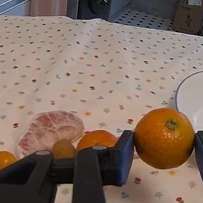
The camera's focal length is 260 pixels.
Measured from the camera, is the orange tangerine at (164, 138) farther than the point at (105, 97)? (Y/N) -> N
Estimate how far from the lens the point at (117, 40) is. Roughly is fine. -> 47cm
How far from the camera would you say the point at (169, 1) is? Roughly is fine. -> 257cm
Could you estimate how far the point at (136, 87) is from the camera? Roughly is fine. -> 37cm
How far does the camera sit from the point at (14, 79)? Roughly is fine. -> 36cm
Where along the depth axis is the point at (54, 52), counting from the camera? Roughly is fine. -> 43cm
how far away is the point at (93, 63) from the camera in this shot
Roughly is fine. -> 41cm
